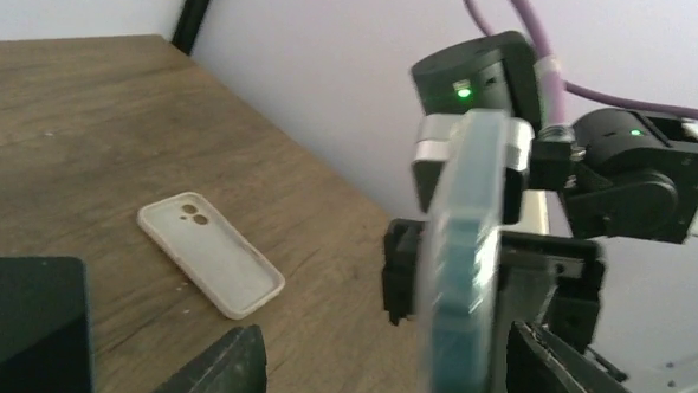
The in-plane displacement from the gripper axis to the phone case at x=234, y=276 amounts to 14.9 cm left and 20.8 cm down.
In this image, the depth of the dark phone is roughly 32.1 cm.
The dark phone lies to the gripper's left.
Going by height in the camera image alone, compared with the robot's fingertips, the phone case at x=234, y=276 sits higher.
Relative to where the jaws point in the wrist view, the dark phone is 17.1 cm down.
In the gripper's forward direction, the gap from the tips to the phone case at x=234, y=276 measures 30.8 cm.
